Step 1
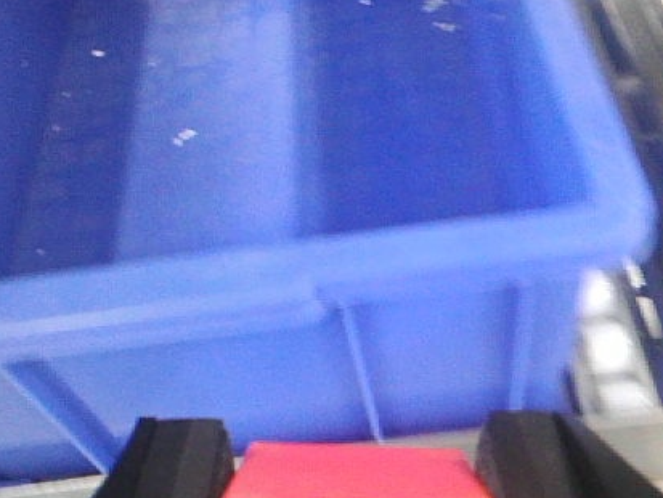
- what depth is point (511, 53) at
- 39.4 centimeters
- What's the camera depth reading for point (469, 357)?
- 35.6 centimeters
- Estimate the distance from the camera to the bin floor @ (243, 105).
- 58.9 centimeters
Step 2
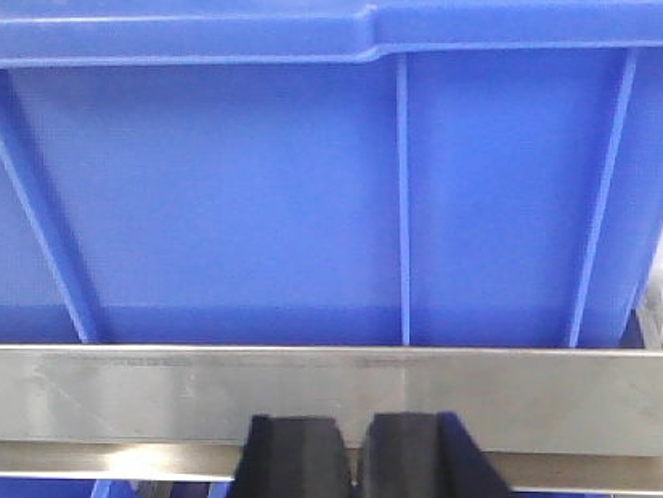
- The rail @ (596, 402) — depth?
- 32.8 centimeters
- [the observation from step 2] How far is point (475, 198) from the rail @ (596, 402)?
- 10.8 centimeters
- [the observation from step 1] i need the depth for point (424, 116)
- 55.5 centimeters
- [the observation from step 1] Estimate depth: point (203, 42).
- 64.1 centimeters
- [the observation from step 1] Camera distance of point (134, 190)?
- 54.8 centimeters
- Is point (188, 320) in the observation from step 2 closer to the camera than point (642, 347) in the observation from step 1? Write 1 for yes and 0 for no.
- 1
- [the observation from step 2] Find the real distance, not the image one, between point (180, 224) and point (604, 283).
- 16.5 centimeters
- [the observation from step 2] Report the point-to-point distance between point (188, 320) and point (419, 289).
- 9.9 centimeters
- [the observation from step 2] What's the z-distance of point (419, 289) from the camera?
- 31.8 centimeters
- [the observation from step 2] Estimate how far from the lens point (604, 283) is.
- 30.9 centimeters
